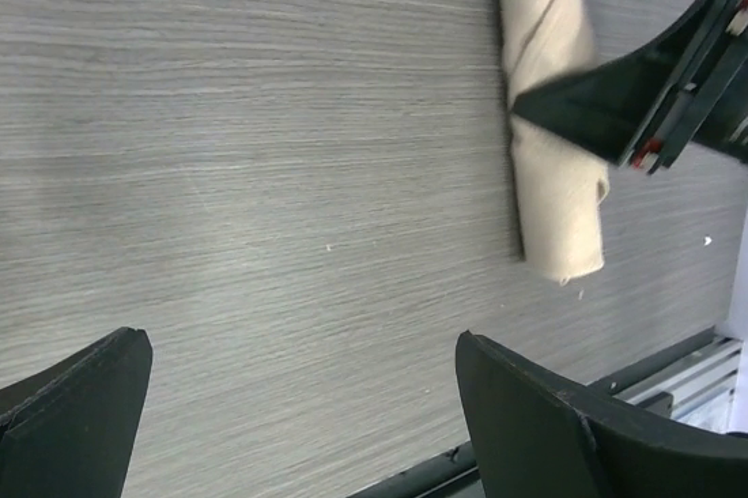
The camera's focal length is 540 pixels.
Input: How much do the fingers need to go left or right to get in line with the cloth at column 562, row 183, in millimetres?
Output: The arm's lateral step to align the jaws with the cloth at column 562, row 183 is 175 mm right.
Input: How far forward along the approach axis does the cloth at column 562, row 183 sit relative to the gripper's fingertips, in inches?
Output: Along where the gripper points, the separation between its tips and the cloth at column 562, row 183 is 8 in.
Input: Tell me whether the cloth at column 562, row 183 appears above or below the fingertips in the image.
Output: The cloth at column 562, row 183 appears above the fingertips in the image.
